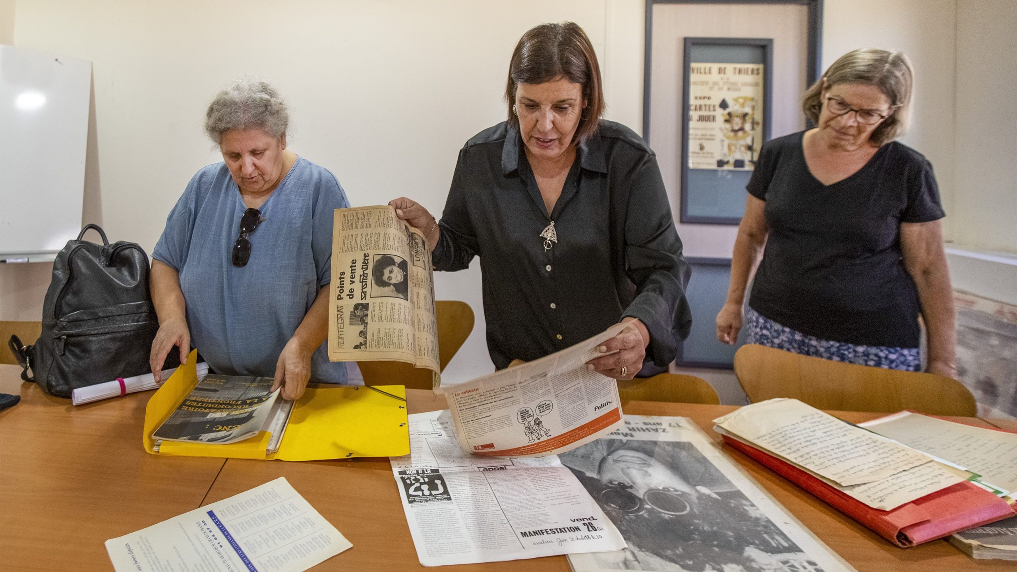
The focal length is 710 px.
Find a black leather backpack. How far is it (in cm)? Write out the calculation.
Location: (93, 317)
Endpoints: (56, 395), (127, 242)
Apparent size = sqrt((127 - 56)^2 + (395 - 242)^2) = 169 px
Real size: about 34.9 cm
Depth = focal length * real size / apparent size = 710 * 34.9 / 169 = 146.6 cm
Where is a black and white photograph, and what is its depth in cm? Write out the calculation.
Location: (678, 511)
Endpoints: (558, 456), (819, 570)
Apparent size = sqrt((819 - 558)^2 + (570 - 456)^2) = 285 px
Real size: about 43.6 cm
Depth = focal length * real size / apparent size = 710 * 43.6 / 285 = 108.6 cm
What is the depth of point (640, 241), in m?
1.47
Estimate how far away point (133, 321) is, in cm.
151.4
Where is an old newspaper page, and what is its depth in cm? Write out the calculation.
Location: (491, 502)
Endpoints: (394, 473), (623, 542)
Apparent size = sqrt((623 - 394)^2 + (542 - 473)^2) = 239 px
Real size: about 37.0 cm
Depth = focal length * real size / apparent size = 710 * 37.0 / 239 = 109.9 cm
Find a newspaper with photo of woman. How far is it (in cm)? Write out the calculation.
Location: (381, 291)
Endpoints: (365, 207), (396, 360)
Apparent size = sqrt((396 - 365)^2 + (360 - 207)^2) = 156 px
Real size: about 27.4 cm
Depth = focal length * real size / apparent size = 710 * 27.4 / 156 = 124.7 cm
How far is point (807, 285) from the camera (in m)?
1.93
